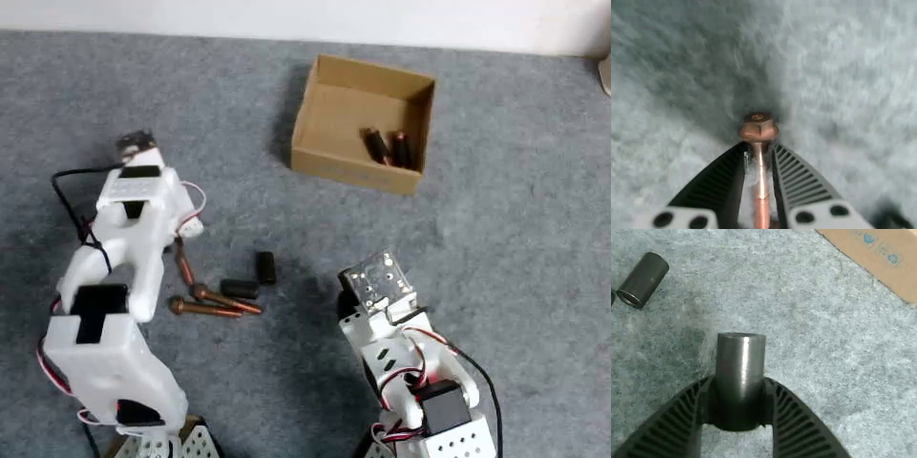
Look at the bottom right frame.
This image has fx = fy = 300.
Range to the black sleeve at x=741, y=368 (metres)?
Roughly 0.111 metres.
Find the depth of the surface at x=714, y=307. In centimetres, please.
Roughly 19.9 centimetres.
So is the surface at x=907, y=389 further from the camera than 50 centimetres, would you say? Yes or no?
No.
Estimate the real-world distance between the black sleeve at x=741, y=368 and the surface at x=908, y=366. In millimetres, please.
Roughly 148 millimetres.
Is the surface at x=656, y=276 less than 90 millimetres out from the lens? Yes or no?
No.
